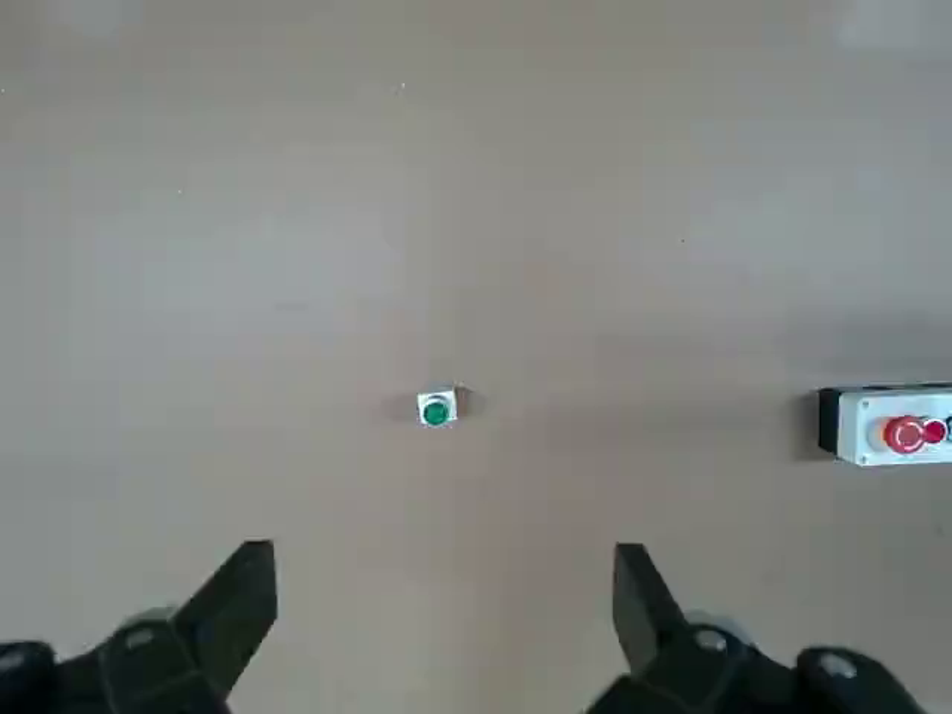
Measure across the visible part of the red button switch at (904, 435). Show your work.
Real size ≈ 3.7 cm
Endpoints: (900, 416), (908, 453)
Apparent size = √((908 − 900)² + (453 − 416)²) = 38 px
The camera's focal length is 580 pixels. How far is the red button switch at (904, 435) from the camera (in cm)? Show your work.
Depth = focal length × real size ÷ apparent size = 580 × 3.7 ÷ 38 = 56.5 cm
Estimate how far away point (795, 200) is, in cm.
61.3
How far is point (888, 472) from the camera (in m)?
0.647
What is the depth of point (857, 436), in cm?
58.3
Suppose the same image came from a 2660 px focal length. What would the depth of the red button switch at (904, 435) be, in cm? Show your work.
Depth = focal length × real size ÷ apparent size = 2660 × 3.7 ÷ 38 = 259.0 cm
